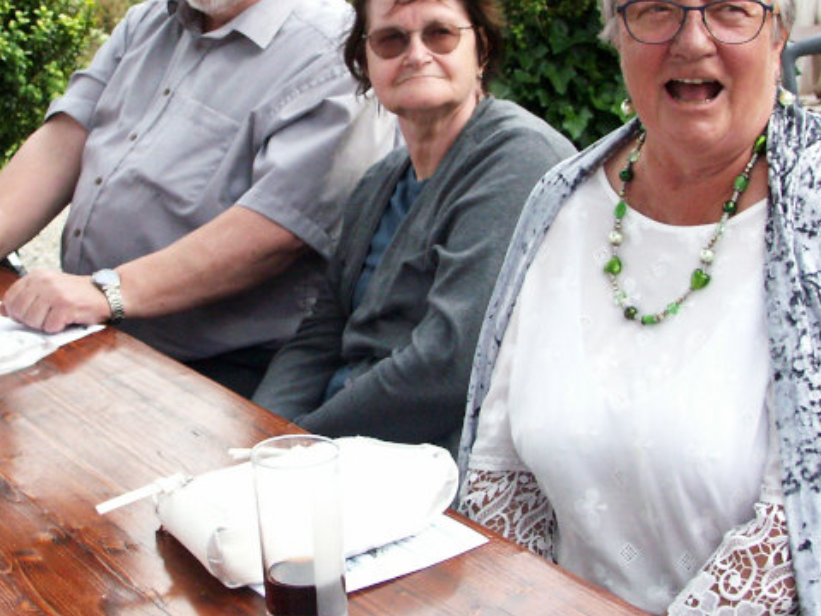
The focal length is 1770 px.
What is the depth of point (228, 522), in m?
1.74
